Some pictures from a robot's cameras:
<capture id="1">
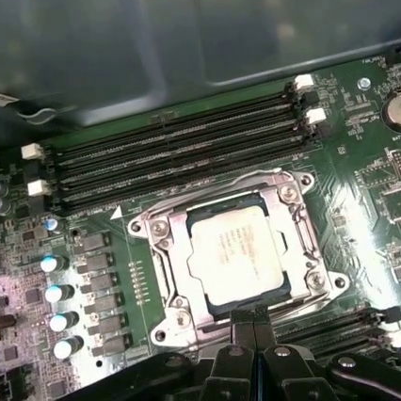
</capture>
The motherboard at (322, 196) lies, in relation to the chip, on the right side of it in the image.
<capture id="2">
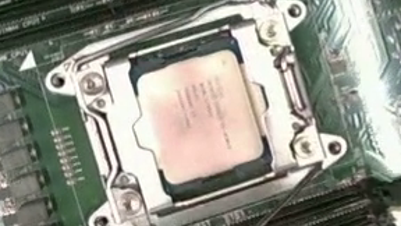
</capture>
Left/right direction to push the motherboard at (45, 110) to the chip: right.
